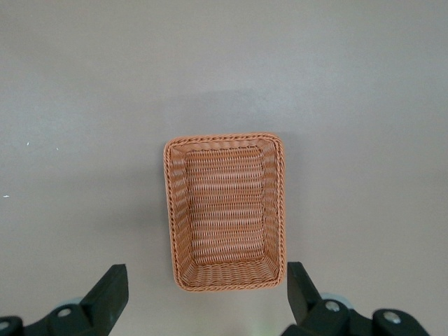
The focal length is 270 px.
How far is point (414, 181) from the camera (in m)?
0.616
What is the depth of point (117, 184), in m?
0.622
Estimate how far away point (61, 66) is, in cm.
58.2
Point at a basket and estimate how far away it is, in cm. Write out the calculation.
Pixel: (225, 180)
Opposite edges: (222, 135), (231, 289)
Span in the image = √((231 − 222)² + (289 − 135)²) = 154 px
True span ≈ 33.7 cm
Distance = focal length × true span ÷ span in the image = 270 × 33.7 ÷ 154 = 59.1 cm
